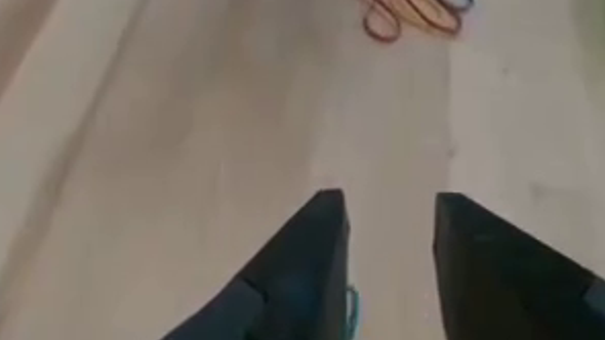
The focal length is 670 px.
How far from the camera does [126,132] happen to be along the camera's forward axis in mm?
334

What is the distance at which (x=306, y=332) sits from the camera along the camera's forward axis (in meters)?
0.065

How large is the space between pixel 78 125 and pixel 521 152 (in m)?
0.243

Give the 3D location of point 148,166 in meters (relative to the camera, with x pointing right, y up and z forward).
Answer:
(-0.074, 0.002, 0.325)

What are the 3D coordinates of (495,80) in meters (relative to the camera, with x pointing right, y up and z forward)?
(0.121, 0.056, 0.409)

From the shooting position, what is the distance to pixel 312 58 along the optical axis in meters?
0.388

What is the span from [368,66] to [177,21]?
0.115 metres

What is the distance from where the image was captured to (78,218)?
304 mm

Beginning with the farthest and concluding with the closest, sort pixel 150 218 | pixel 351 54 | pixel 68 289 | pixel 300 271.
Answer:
pixel 351 54 > pixel 150 218 > pixel 68 289 > pixel 300 271

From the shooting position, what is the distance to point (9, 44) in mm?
347

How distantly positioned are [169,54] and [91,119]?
6.0 cm

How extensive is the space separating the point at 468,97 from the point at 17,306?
10.43 inches

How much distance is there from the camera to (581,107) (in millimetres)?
413

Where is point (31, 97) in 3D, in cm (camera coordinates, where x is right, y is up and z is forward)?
(-13.5, 3.7, 33.2)

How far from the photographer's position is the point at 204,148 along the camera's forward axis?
33.8 centimetres

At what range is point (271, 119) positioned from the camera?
1.169 feet

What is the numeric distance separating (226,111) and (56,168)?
0.089 meters

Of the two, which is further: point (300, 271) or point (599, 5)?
point (599, 5)

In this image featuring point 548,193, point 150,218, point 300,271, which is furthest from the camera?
point 548,193

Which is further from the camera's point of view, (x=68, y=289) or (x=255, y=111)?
(x=255, y=111)

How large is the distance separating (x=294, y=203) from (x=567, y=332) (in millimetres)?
269

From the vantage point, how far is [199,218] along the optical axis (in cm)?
31.6

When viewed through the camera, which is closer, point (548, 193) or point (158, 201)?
point (158, 201)
